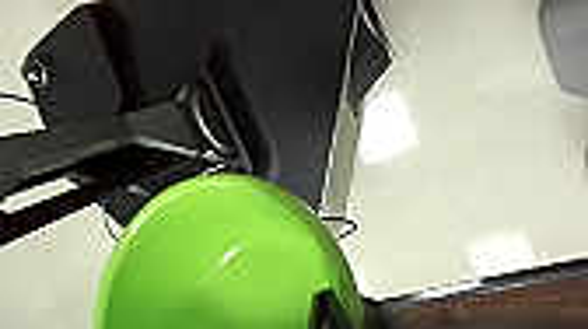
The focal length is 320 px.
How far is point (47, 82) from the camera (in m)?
0.61
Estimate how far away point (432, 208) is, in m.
0.75
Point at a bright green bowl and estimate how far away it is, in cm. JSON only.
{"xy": [229, 257], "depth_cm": 20.0}
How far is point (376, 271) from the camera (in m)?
0.82
